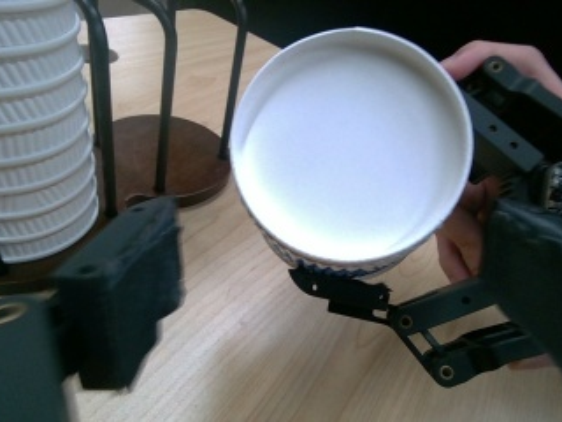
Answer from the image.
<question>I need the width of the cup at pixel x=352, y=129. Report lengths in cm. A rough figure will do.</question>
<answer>About 6 cm.</answer>
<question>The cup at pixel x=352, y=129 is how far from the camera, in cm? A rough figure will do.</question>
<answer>About 10 cm.</answer>
